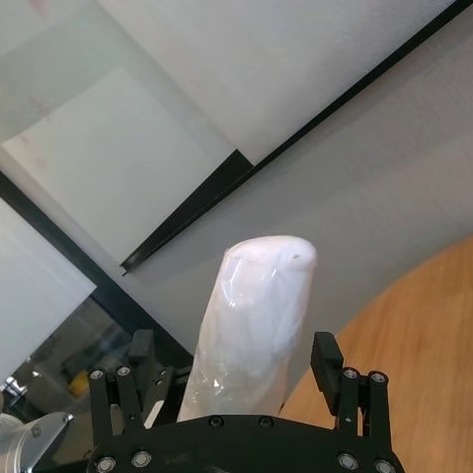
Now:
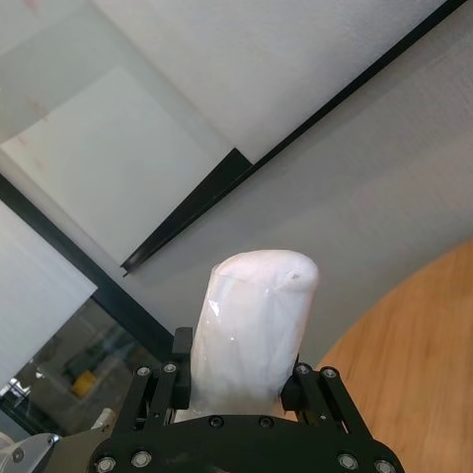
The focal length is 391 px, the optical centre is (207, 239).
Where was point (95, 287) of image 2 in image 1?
[94, 286]
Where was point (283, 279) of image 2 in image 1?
[286, 259]
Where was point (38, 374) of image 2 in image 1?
[34, 373]
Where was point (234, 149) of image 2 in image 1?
[236, 151]
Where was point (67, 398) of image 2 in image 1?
[64, 397]
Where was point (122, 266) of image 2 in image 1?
[122, 265]
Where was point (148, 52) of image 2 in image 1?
[154, 56]
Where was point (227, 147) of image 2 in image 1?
[229, 149]
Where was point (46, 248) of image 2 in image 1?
[46, 246]
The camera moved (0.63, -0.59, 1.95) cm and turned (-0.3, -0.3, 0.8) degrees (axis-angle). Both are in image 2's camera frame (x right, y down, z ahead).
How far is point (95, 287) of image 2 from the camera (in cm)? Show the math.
In image 1: (94, 286)
Lens distortion: small
Corrected for the turn = (94, 286) rotated by (0.3, 0.3, -0.8) degrees = (97, 285)
Parallax in x = 97 - 95 = 2 px, too small to triangulate
Depth ≈ 222.0 cm
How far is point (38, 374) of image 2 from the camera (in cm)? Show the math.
In image 1: (34, 373)
Lens distortion: small
Corrected for the turn = (34, 373) rotated by (0.3, 0.3, -0.8) degrees = (39, 373)
Parallax in x = 39 - 38 = 1 px, too small to triangulate
Depth ≈ 230.6 cm
